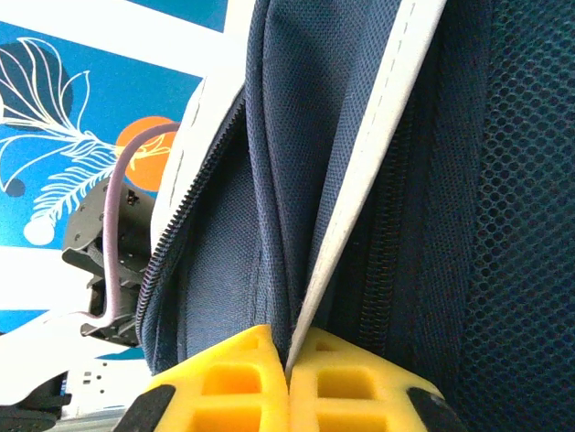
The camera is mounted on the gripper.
How far does the camera sit from the surface at 111,344?
(A) 21 inches
(B) 8 inches
(C) 5 inches
(D) 13 inches
Answer: D
What distance separates the surface at 421,277 from the camera?
(A) 4 inches
(B) 2 inches
(C) 1 inch
Answer: A
How far is the surface at 108,402 from the surface at 573,207?
(A) 21 inches
(B) 12 inches
(C) 7 inches
(D) 4 inches
Answer: A
Along the viewing direction, how far away is the surface at 108,402?
(A) 37 inches
(B) 4 inches
(C) 18 inches
(D) 9 inches
Answer: C
How far back from the lens is the surface at 573,207?
(A) 3 inches
(B) 5 inches
(C) 8 inches
Answer: A
What's the camera's distance to the surface at 186,100?
(A) 18 inches
(B) 31 inches
Answer: B
In this picture, how far from the camera is the surface at 51,157?
(A) 50 inches
(B) 27 inches
Answer: B
